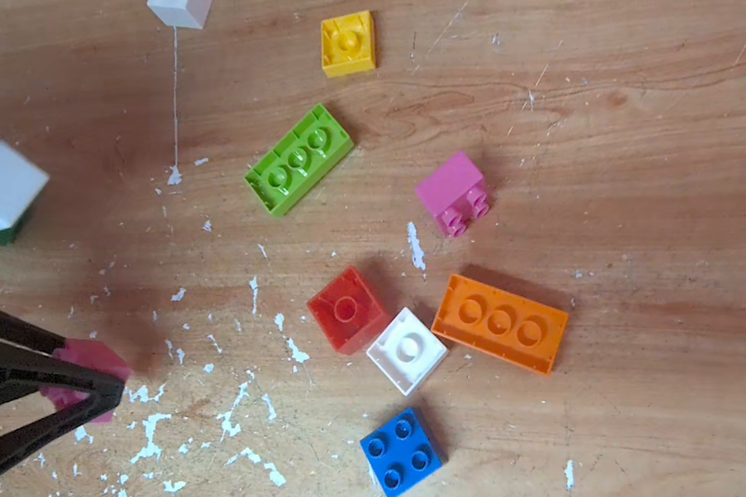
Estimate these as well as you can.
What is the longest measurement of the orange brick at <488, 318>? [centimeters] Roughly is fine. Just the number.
6

